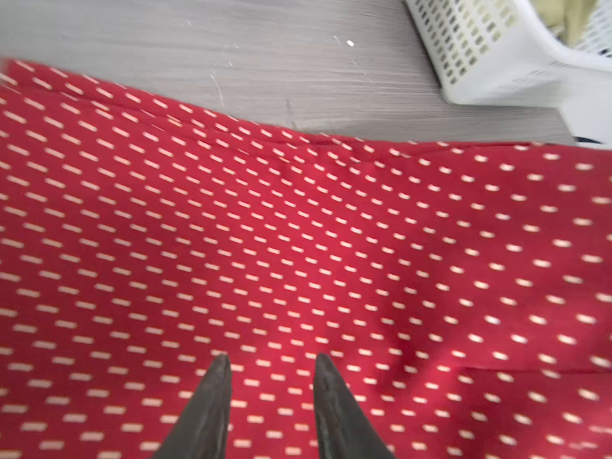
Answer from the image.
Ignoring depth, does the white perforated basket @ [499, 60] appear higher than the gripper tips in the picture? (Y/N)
Y.
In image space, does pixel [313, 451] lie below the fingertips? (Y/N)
Y.
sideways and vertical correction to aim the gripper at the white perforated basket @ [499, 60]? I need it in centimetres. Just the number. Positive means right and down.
(+23.0, -10.3)
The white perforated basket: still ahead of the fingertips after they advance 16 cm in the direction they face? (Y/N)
Y.
